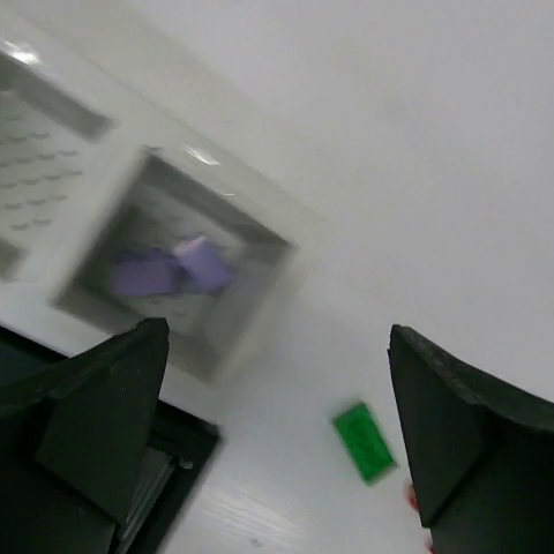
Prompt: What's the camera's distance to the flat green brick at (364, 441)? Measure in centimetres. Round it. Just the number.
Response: 37

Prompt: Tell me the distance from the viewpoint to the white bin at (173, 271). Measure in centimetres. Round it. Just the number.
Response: 27

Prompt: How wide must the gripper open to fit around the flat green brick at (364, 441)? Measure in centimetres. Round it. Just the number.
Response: 3

